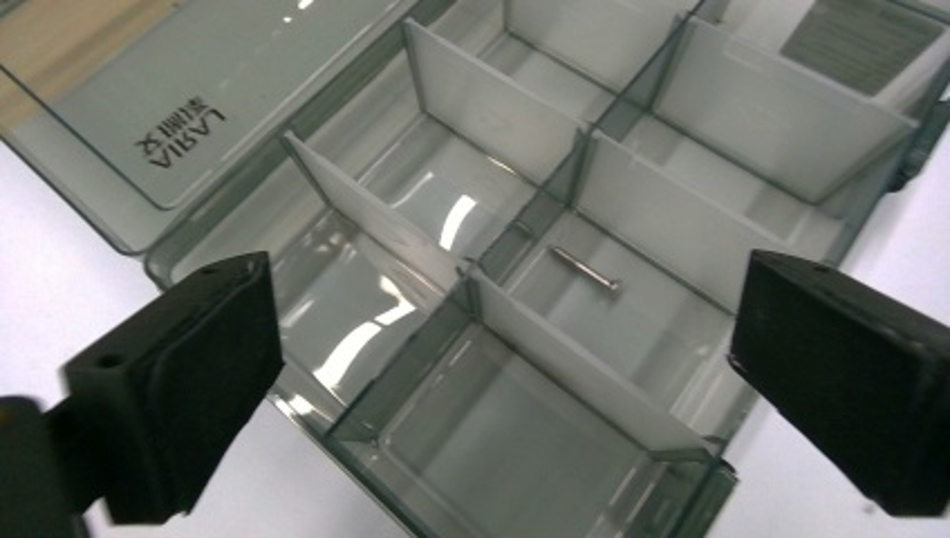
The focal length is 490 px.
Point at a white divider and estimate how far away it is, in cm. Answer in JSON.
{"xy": [556, 353], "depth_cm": 11.6}
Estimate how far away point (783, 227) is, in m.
0.155
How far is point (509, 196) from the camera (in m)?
0.164
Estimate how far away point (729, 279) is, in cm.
13.4
